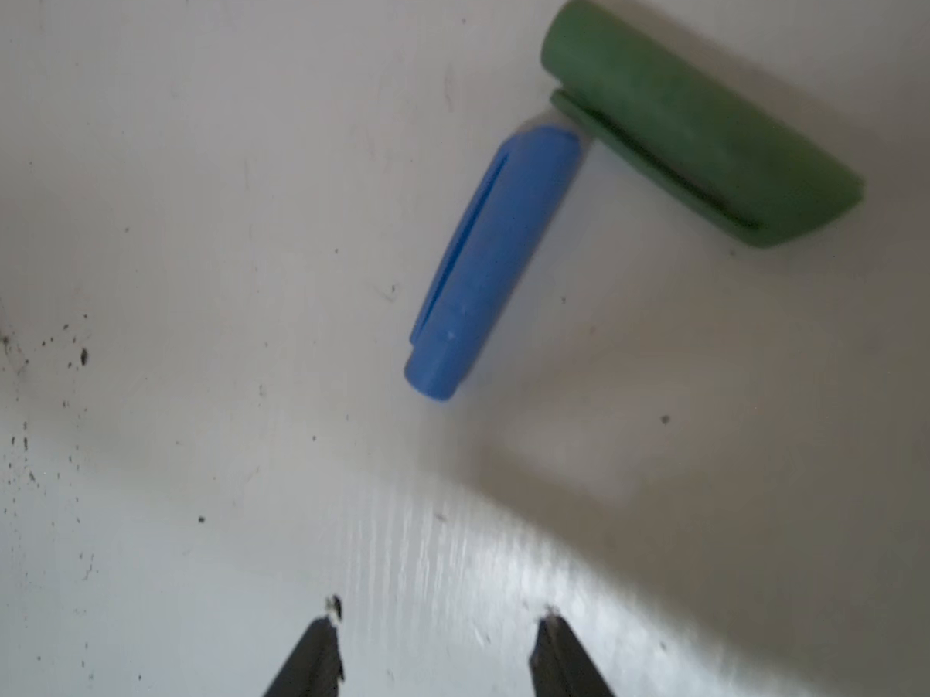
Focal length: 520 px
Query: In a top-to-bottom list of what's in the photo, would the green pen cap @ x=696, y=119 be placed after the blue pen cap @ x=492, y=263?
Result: no
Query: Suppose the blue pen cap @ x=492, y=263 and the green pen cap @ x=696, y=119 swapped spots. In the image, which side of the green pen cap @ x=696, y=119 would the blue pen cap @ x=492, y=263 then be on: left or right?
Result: right
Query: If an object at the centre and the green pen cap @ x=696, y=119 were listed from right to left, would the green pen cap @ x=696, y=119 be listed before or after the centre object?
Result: before
